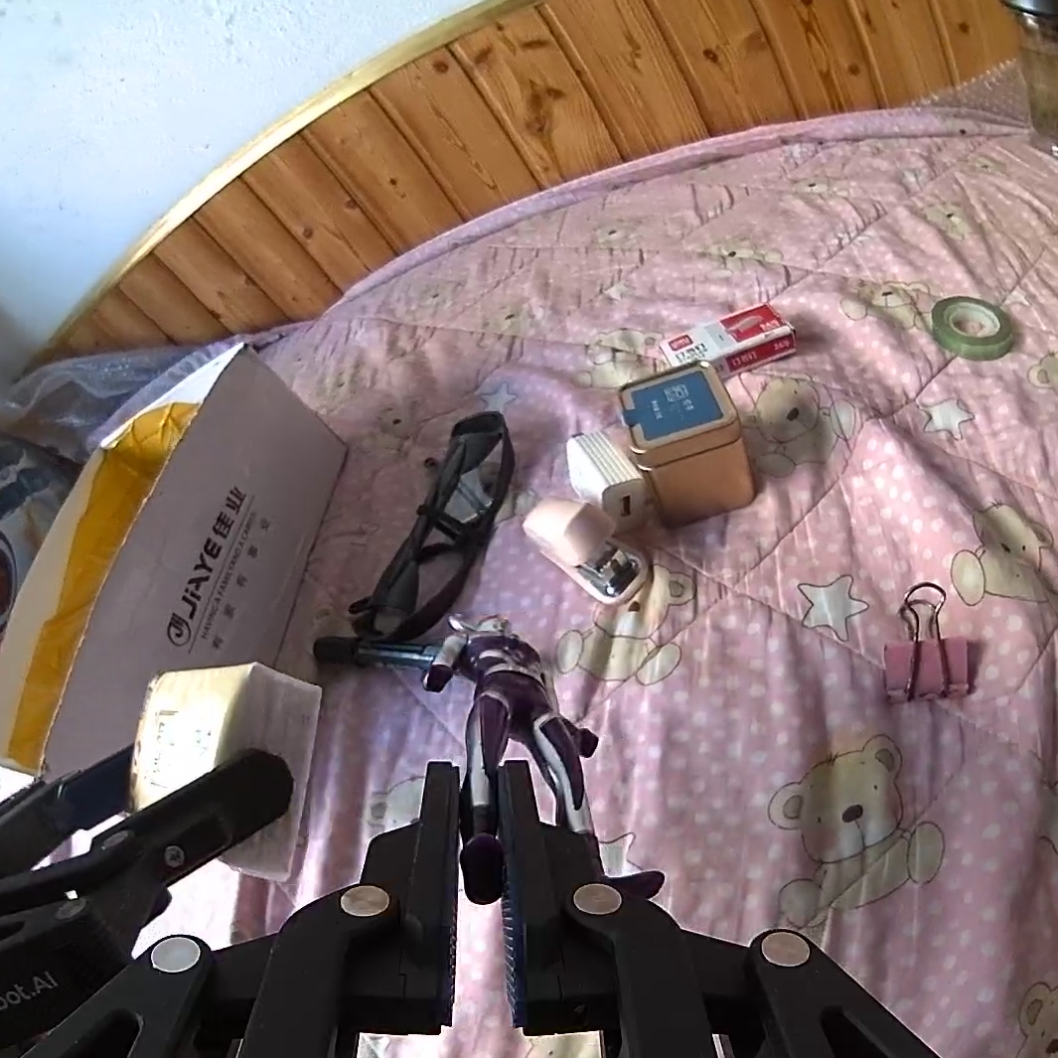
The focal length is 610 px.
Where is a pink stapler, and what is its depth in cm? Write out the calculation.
Position in the image: (573, 533)
Endpoints: (564, 571), (613, 522)
Size in the image = √((613 − 564)² + (571 − 522)²) = 69 px
True size ≈ 2.9 cm
Depth = focal length × true size / size in the image = 610 × 2.9 / 69 = 25.6 cm
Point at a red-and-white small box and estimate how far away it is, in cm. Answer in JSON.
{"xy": [750, 336], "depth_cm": 26.7}
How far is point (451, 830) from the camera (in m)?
0.094
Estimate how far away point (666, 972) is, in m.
0.060
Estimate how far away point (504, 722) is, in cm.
13.8
